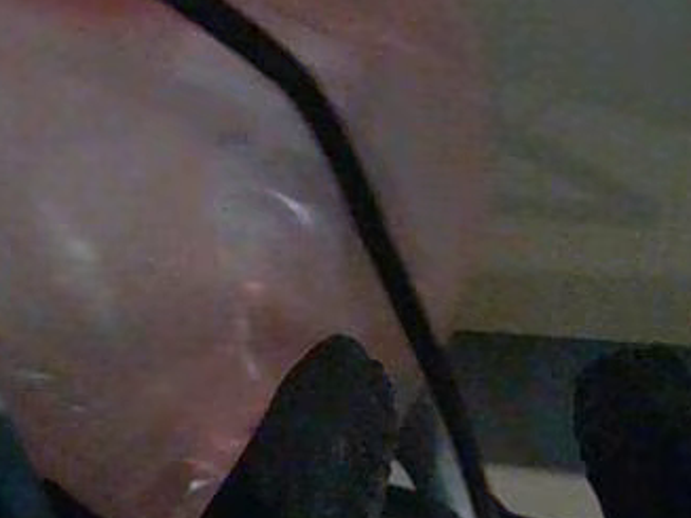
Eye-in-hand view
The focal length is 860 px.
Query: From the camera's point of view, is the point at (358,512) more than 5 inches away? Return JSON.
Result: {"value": false}
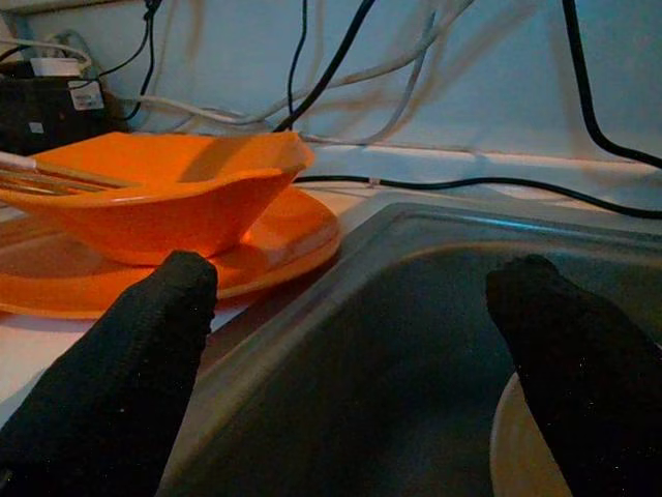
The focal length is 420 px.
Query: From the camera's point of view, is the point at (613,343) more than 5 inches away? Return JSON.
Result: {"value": false}
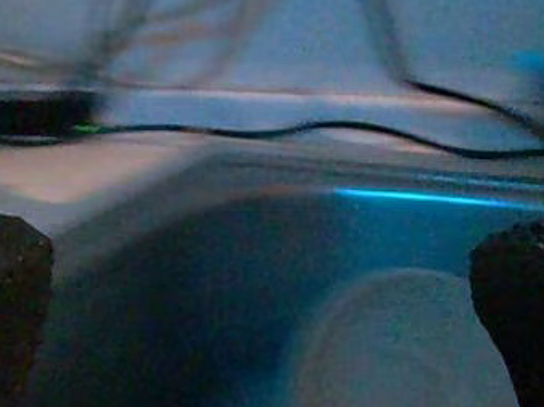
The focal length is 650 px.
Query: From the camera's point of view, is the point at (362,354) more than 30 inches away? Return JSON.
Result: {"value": false}
